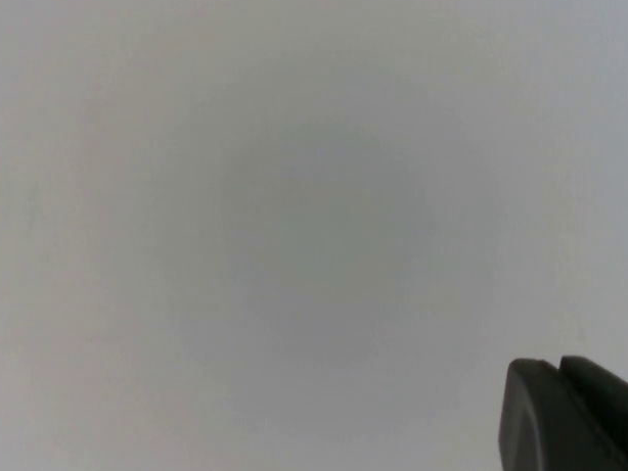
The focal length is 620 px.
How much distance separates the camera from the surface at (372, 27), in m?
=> Maybe 0.347 metres.
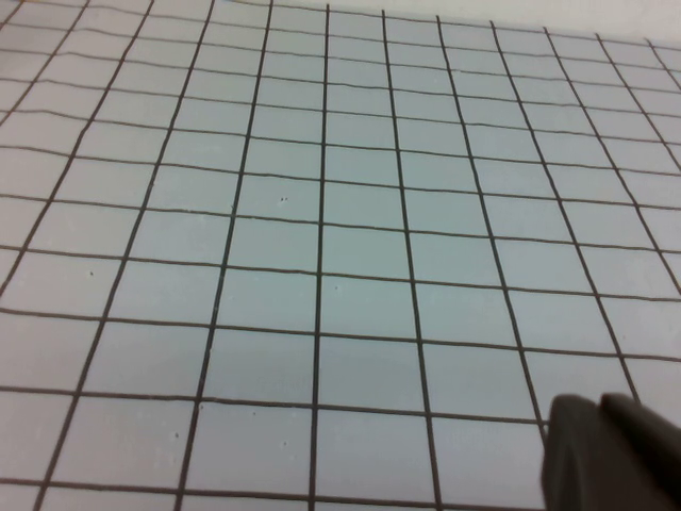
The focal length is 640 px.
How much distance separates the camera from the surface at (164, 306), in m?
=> Maybe 0.391 metres.
